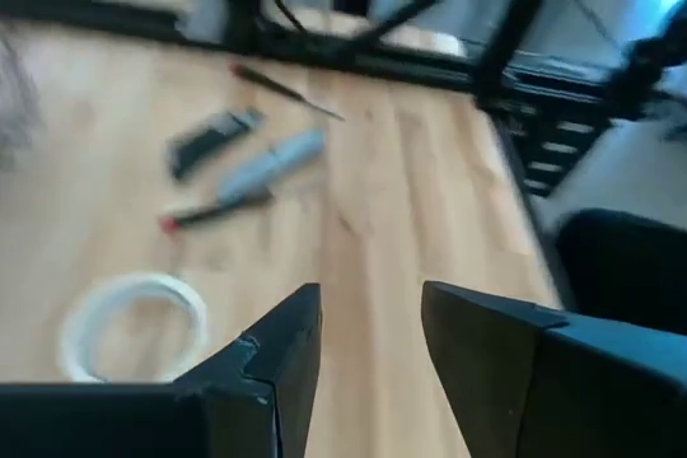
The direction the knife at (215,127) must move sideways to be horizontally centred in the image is right.
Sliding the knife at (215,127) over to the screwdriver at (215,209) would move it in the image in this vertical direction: down.
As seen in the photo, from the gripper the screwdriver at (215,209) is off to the left.
